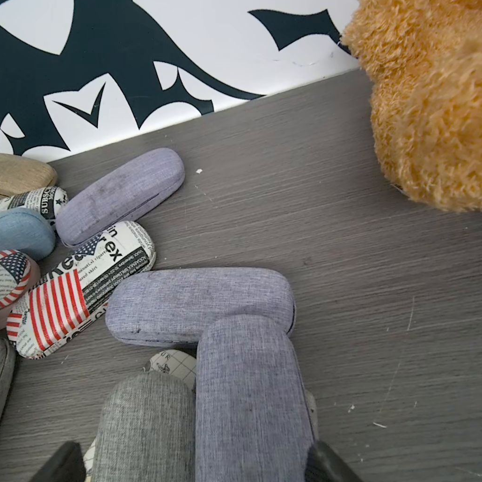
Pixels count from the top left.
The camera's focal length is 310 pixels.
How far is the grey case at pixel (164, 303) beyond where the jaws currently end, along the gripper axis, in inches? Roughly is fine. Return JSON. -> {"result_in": 6}
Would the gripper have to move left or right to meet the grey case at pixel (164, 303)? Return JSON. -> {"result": "left"}
